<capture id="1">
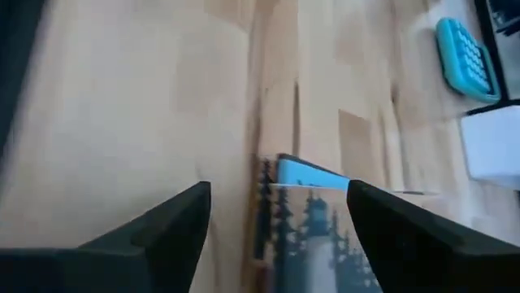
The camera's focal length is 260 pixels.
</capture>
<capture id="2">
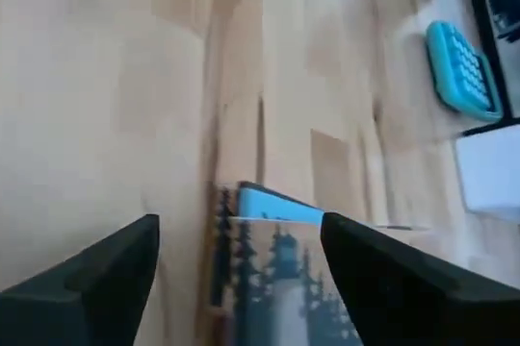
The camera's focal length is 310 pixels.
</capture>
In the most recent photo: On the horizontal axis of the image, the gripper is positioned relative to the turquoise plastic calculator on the left.
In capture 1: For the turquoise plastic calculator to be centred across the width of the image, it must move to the left.
